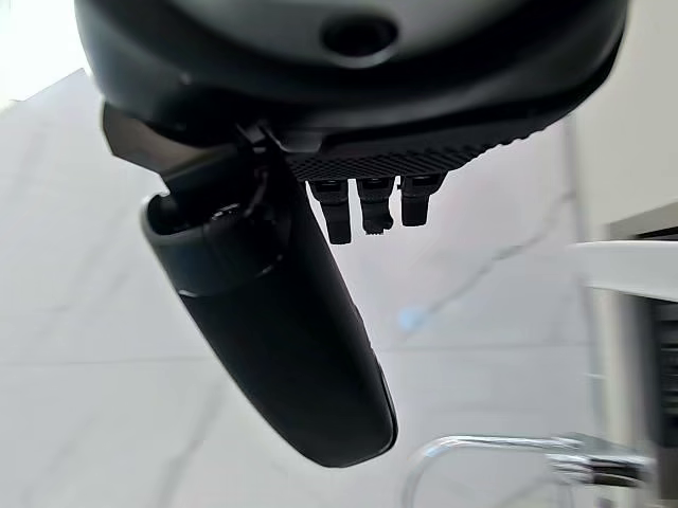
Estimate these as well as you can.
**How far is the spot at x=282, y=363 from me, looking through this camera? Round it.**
7 centimetres

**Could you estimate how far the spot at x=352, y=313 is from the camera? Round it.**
8 centimetres

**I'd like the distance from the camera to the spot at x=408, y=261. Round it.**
57 centimetres

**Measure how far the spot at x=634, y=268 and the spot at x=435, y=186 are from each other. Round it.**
19 centimetres

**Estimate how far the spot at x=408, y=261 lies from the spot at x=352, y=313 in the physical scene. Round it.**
50 centimetres

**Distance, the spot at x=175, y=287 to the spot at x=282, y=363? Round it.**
3 centimetres

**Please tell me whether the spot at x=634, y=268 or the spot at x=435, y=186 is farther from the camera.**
the spot at x=634, y=268

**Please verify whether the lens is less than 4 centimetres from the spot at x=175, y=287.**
no

